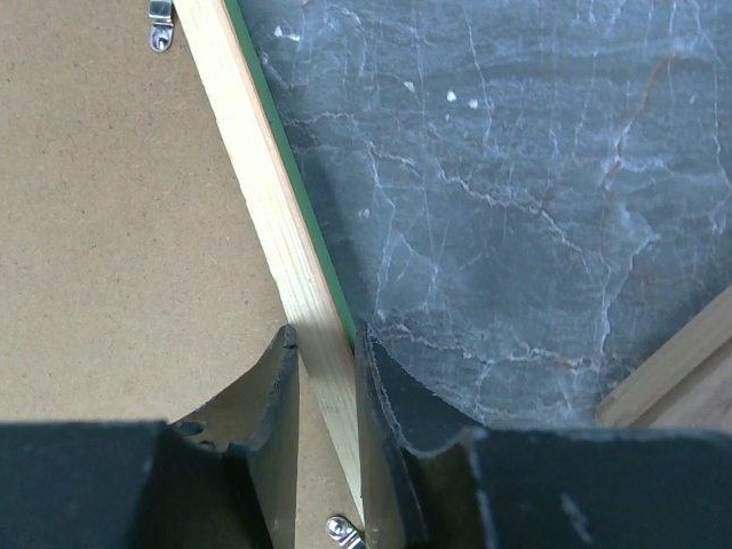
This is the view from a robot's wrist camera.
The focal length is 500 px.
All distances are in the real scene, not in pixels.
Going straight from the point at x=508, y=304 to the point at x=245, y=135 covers 10 cm.
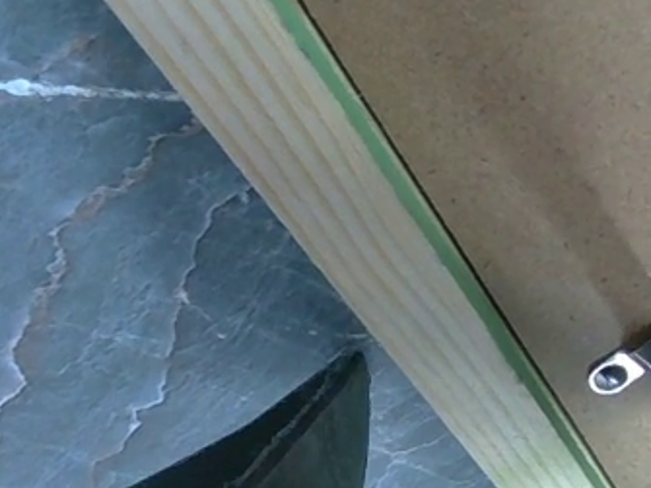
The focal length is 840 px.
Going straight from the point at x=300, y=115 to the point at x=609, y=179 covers 5 cm.
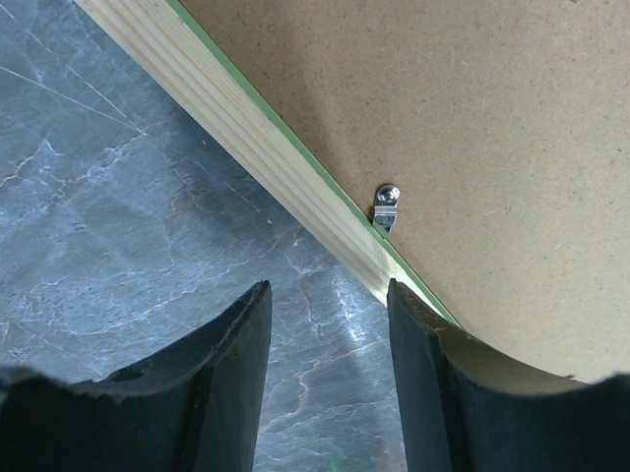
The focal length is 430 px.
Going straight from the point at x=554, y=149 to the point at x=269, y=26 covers 10 cm.
